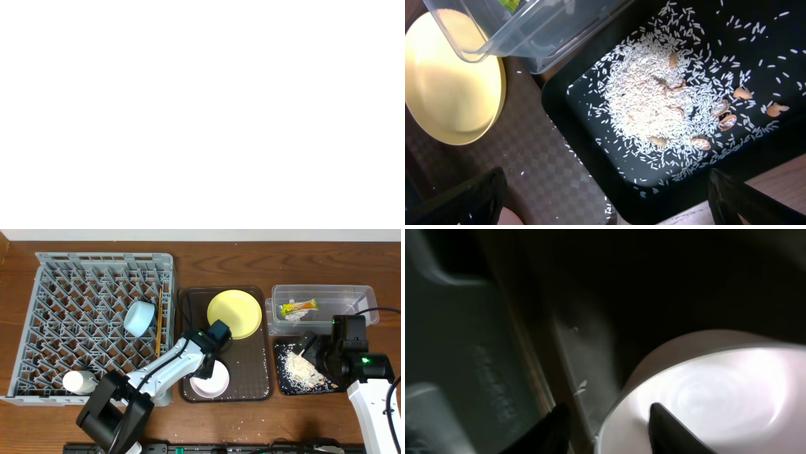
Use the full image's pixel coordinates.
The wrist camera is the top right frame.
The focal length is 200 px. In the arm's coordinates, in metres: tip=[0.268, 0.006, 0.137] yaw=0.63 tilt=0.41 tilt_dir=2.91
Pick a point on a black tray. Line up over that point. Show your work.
Black tray: at (787, 157)
Going straight down, the gripper lands at: (638, 127)
Gap right in the image: about 0.126 m
Gap up in the image: about -0.010 m
Image right, in the arm's axes = (cos(yaw), sin(yaw)) = (cos(0.63), sin(0.63)) = (0.808, 0.589)
Image up, in the arm's axes = (-sin(yaw), cos(yaw)) = (-0.589, 0.808)
Move = gap right * image right + gap up * image up = 0.126 * (0.808, 0.589) + (-0.010) * (-0.589, 0.808) = (0.108, 0.066) m
New position = tip + move = (0.268, 0.006) + (0.108, 0.066) = (0.376, 0.072) m
Length of the move = sqrt(0.108^2 + 0.066^2) = 0.127 m
Lined up before the move (within 0.02 m)? 0.127 >= 0.02, so no
